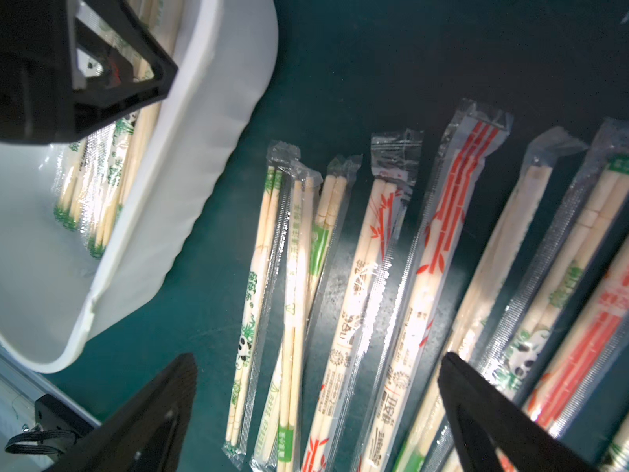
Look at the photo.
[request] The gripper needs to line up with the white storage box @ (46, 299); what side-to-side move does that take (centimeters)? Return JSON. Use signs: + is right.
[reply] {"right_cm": -18.6}
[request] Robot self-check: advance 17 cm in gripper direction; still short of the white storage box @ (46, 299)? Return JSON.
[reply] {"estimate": false}
